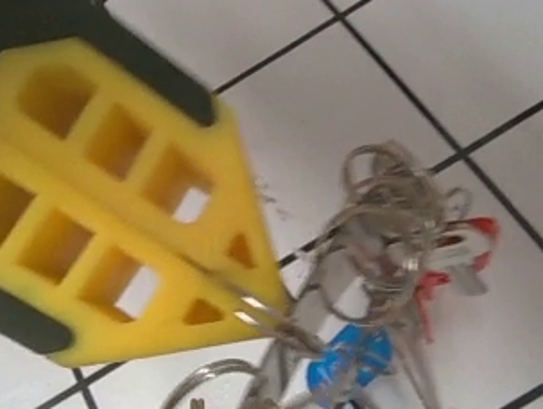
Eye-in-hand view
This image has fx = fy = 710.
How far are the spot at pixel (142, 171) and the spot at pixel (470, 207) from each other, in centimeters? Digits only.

23.2

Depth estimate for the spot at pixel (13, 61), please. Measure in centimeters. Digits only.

10.4

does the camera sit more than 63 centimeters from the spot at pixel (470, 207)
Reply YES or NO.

NO

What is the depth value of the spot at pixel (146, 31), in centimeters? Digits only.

39.3

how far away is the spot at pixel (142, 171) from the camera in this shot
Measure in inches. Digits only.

4.4

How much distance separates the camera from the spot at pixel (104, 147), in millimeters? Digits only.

112

